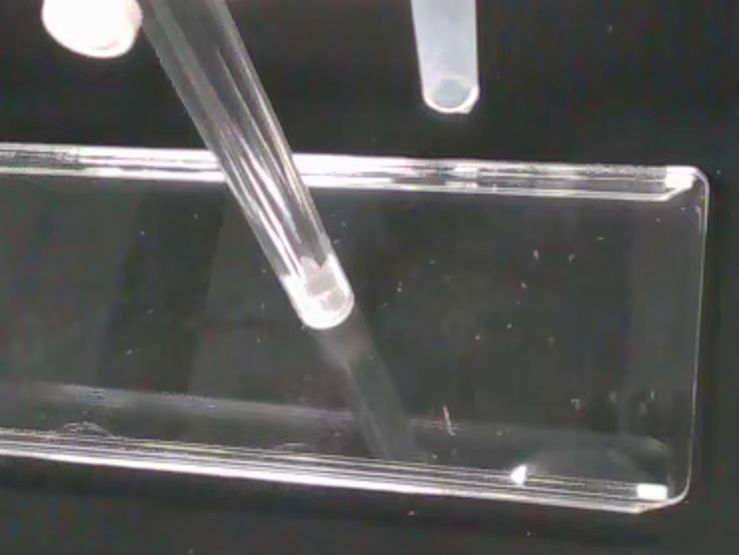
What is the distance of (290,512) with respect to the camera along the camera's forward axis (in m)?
0.308

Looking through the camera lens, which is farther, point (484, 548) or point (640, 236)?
point (640, 236)

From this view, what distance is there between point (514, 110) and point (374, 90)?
44 mm

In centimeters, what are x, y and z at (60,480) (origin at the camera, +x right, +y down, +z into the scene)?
(-8.2, 5.4, 32.6)

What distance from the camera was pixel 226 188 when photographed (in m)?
0.362

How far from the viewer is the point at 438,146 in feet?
1.173

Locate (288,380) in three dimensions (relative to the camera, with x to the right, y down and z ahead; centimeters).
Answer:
(-2.2, 2.8, 32.6)

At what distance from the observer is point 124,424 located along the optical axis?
1.080ft

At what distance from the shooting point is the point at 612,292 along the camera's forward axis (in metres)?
0.320

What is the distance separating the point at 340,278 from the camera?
0.319 metres

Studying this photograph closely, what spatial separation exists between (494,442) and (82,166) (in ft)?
0.517

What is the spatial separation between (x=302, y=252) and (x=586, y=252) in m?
0.080

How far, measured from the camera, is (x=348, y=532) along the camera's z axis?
0.303m

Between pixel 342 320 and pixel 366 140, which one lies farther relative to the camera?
pixel 366 140

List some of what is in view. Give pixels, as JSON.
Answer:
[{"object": "stem", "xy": [444, 40]}]

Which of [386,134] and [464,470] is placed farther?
[386,134]

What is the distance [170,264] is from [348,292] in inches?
2.27

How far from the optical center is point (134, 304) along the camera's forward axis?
1.141ft
